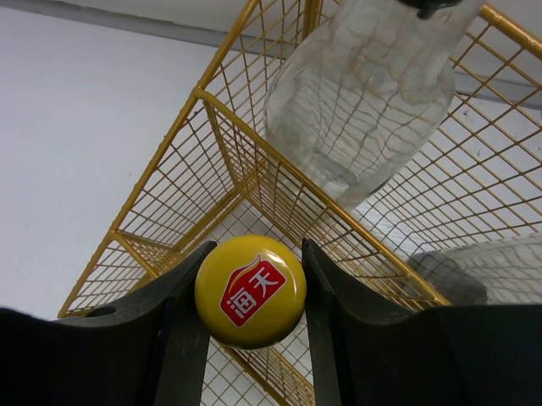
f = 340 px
### How far is it from the fingertips to the basket @ [411, 216]?
About 9.0 inches.

